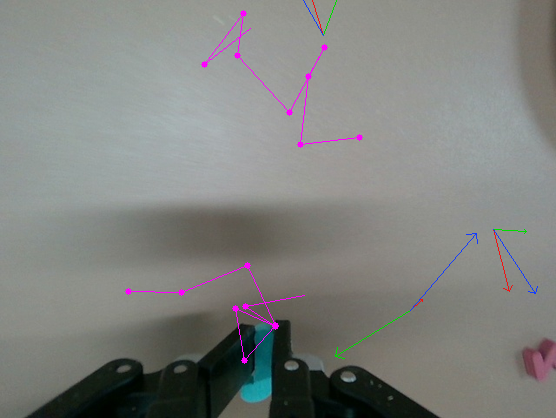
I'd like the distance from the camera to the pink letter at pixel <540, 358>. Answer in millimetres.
Roughly 232 mm.

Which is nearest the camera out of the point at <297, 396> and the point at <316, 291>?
The point at <297, 396>.

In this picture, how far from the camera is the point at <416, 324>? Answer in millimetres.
Roughly 217 mm.

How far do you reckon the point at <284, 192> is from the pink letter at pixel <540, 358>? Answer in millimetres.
Roughly 215 mm.

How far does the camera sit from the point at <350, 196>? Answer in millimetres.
Roughly 199 mm.

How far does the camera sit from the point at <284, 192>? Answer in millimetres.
Roughly 191 mm.

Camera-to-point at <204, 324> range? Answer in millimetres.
Roughly 188 mm.

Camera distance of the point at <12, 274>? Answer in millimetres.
Roughly 166 mm.

